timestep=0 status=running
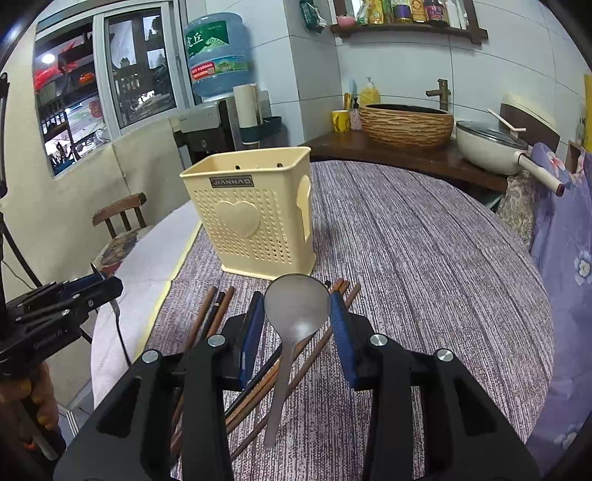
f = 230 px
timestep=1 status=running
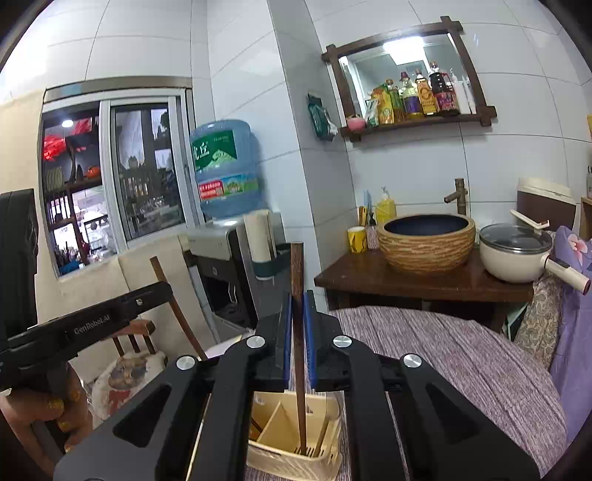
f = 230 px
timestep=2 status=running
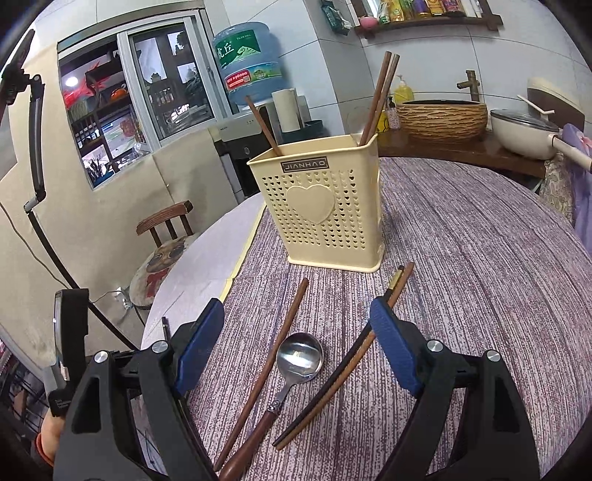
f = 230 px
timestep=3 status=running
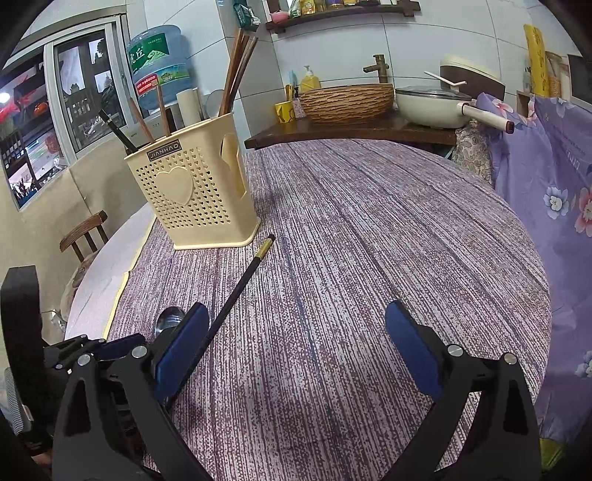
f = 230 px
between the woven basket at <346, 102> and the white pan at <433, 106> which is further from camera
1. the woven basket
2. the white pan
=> 1.
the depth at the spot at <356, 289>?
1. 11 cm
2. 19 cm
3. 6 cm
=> 2.
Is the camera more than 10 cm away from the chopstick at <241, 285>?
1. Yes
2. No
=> 1.
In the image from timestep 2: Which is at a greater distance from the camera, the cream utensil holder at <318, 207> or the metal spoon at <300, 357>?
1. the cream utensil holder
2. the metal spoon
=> 1.
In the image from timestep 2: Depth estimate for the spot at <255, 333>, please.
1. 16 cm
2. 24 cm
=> 2.
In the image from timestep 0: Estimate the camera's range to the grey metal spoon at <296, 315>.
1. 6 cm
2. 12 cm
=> 2.
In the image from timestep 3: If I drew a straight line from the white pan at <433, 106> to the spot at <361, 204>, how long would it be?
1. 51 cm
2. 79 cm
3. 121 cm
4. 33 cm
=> 1.
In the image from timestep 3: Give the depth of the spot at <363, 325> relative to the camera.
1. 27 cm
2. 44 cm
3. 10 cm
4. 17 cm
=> 4.
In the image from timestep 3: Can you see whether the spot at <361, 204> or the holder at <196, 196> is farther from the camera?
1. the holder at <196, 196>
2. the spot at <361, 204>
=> 2.
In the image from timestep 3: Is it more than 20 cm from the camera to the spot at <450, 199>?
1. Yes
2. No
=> 1.
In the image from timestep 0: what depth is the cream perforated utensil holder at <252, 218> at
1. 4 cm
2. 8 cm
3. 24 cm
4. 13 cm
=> 3.
